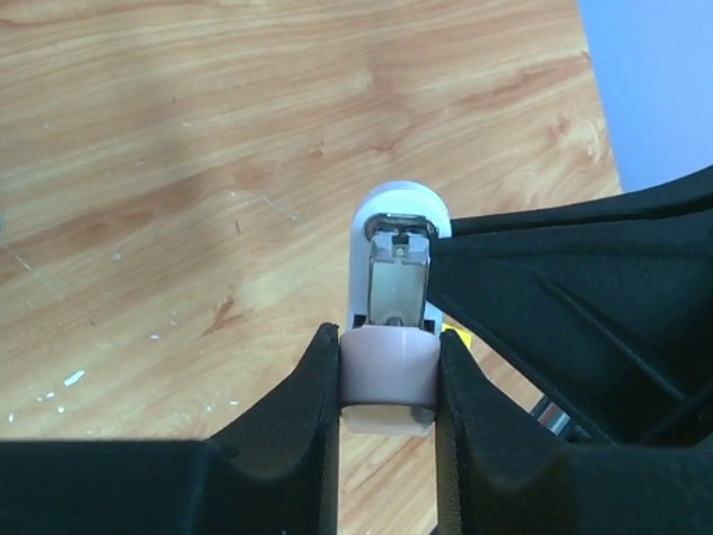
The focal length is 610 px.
The camera's distance to the surface at x=156, y=291 comes out to 28.8 cm.
The surface at x=153, y=94 has a depth from the camera of 29.1 cm.
Comparing how far the surface at x=508, y=430 and the surface at x=56, y=135 are from the camera, the farther is the surface at x=56, y=135.
Between the surface at x=120, y=479 and the surface at x=341, y=28, the object deeper in the scene is the surface at x=341, y=28.
The camera is separated from the surface at x=448, y=107 by 45.0 cm.
The Euclidean distance from the surface at x=153, y=94 to the surface at x=156, y=291 measures 9.3 cm.
Straight-line distance, the surface at x=120, y=479 to the surface at x=508, y=430: 5.9 cm.
